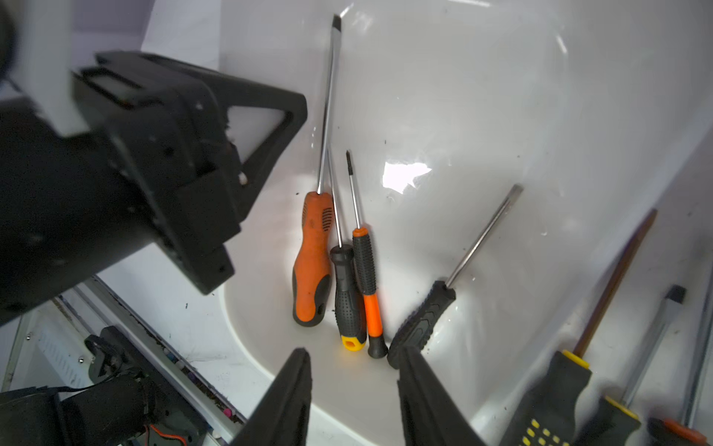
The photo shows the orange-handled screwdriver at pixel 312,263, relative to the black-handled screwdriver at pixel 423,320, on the left.
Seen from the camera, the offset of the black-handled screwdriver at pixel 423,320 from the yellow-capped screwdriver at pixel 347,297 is 54 millimetres right, 12 millimetres down and 11 millimetres back.
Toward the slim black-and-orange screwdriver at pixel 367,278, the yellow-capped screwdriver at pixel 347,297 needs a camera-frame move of 15 millimetres right, 13 millimetres up and 2 millimetres back.
